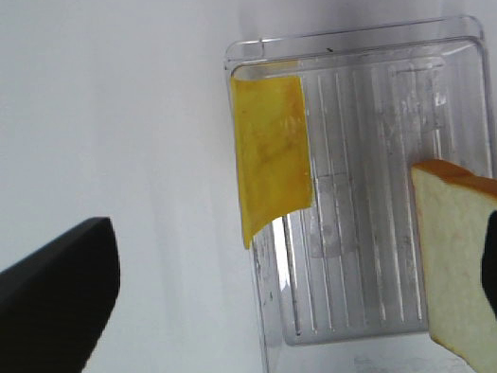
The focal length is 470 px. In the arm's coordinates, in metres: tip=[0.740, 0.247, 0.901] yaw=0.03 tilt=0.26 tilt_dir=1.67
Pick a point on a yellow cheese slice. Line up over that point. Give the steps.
Yellow cheese slice: at (272, 150)
Going straight down, the gripper lands at: (300, 149)
Offset right in the image ≈ -0.016 m
Offset up in the image ≈ 0.000 m
Image right, in the arm's axes = (cos(yaw), sin(yaw)) = (cos(0.03), sin(0.03)) = (1.000, 0.030)
Image up, in the arm's axes = (-sin(yaw), cos(yaw)) = (-0.030, 1.000)
Move = offset right * image right + offset up * image up = -0.016 * (1.000, 0.030) + 0.000 * (-0.030, 1.000) = (-0.016, 0.000) m
New position = tip + move = (0.740, 0.247) + (-0.016, 0.000) = (0.724, 0.247) m
Length of the move = sqrt((-0.016)^2 + 0.000^2) = 0.016 m
Lined up before the move (within 0.02 m)? 0.016 < 0.02, so yes
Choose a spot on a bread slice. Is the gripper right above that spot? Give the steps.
Bread slice: at (457, 200)
Going straight down, the gripper lands at: (300, 149)
Offset right in the image ≈ 0.080 m
Offset up in the image ≈ -0.017 m
Image right, in the arm's axes = (cos(yaw), sin(yaw)) = (cos(0.03), sin(0.03)) = (1.000, 0.030)
Image up, in the arm's axes = (-sin(yaw), cos(yaw)) = (-0.030, 1.000)
Move = offset right * image right + offset up * image up = 0.080 * (1.000, 0.030) + (-0.017) * (-0.030, 1.000) = (0.081, -0.015) m
New position = tip + move = (0.740, 0.247) + (0.081, -0.015) = (0.821, 0.232) m
Length of the move = sqrt(0.081^2 + (-0.015)^2) = 0.082 m
Lined up (within 0.02 m)? 0.082 >= 0.02, so no
